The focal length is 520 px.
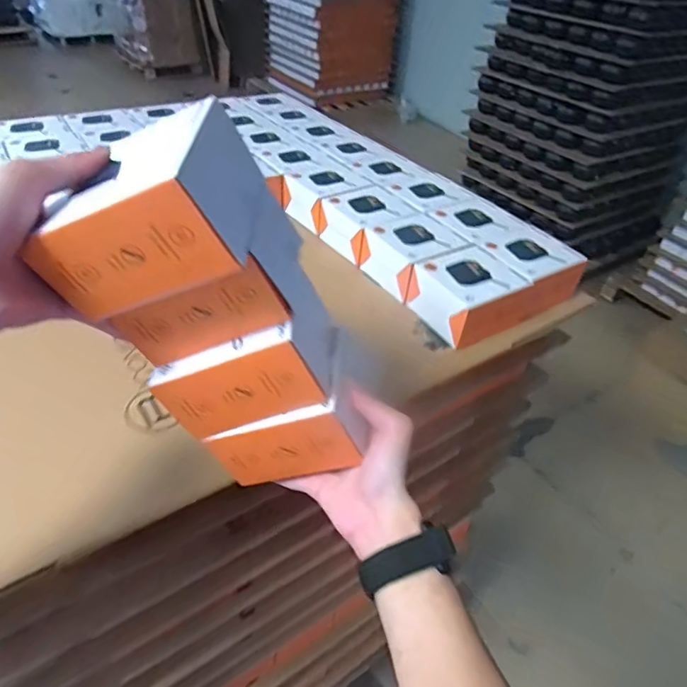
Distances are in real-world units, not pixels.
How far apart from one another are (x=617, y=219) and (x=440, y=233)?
220.5 centimetres

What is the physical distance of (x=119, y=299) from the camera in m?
0.314

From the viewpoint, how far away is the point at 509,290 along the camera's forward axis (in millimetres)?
612

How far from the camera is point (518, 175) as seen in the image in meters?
2.531

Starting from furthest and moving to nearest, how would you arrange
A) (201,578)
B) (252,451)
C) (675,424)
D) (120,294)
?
(675,424), (201,578), (252,451), (120,294)

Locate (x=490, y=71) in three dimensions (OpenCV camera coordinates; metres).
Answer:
(0.699, -1.291, 2.486)

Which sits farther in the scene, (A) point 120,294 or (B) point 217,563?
(B) point 217,563

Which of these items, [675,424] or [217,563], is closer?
[217,563]

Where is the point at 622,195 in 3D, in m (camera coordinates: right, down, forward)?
(1.300, -0.687, 2.433)

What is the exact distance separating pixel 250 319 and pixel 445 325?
31.9 cm

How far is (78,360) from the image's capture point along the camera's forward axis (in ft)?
1.604

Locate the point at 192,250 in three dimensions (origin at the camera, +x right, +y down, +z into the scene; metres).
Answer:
(-0.082, -0.051, 0.286)

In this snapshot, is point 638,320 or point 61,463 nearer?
point 61,463

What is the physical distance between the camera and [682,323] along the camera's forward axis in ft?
7.056

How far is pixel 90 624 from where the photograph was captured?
51.3cm

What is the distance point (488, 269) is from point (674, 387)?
1.925 meters

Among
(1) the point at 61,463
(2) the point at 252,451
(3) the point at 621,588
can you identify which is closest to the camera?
(2) the point at 252,451

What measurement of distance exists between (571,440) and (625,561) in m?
0.407

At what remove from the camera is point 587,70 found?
2119mm

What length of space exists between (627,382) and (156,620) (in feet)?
7.428

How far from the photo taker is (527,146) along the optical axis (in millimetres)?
2439

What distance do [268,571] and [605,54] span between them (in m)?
2.281

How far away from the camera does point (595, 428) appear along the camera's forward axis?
5.902ft
